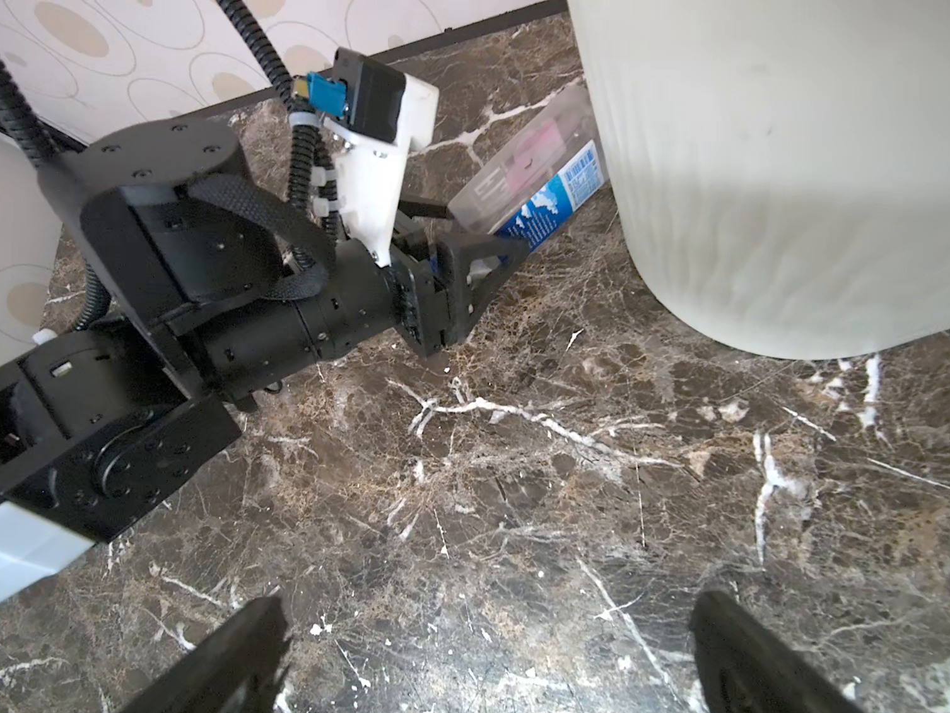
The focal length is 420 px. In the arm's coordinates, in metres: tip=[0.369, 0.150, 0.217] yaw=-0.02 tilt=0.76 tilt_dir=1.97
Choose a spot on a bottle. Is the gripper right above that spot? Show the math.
Bottle: at (537, 190)
Going straight down, the gripper lands at: (597, 521)
Gap right in the image ≈ -0.018 m
Gap up in the image ≈ 0.199 m
Image right, in the arm's axes = (cos(yaw), sin(yaw)) = (cos(-0.02), sin(-0.02)) = (1.000, -0.020)
Image up, in the arm's axes = (-sin(yaw), cos(yaw)) = (0.020, 1.000)
Move = gap right × image right + gap up × image up = -0.018 × (1.000, -0.020) + 0.199 × (0.020, 1.000) = (-0.014, 0.199) m
New position = tip + move = (0.369, 0.150) + (-0.014, 0.199) = (0.355, 0.349) m
Distance to move = √((-0.014)² + 0.199²) = 0.199 m
Lined up (within 0.02 m)? 0.199 ≥ 0.02, so no
